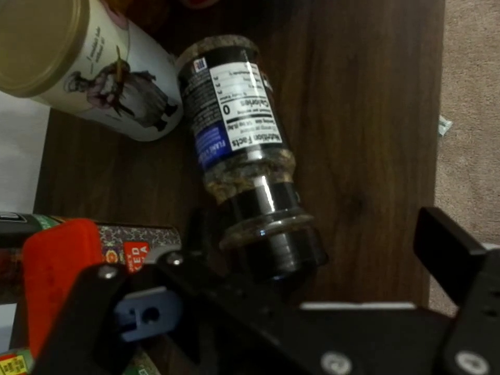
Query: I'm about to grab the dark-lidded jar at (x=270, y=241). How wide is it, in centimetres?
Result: I'd say 4.6 centimetres.
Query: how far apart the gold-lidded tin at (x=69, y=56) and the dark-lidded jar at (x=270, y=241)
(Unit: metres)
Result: About 0.127 metres, straight-line.
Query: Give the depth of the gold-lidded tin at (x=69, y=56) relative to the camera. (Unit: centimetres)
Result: 17.7 centimetres.
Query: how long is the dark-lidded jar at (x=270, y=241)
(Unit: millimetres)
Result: That's around 130 millimetres.
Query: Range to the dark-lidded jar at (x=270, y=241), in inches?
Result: Its depth is about 7.1 inches.
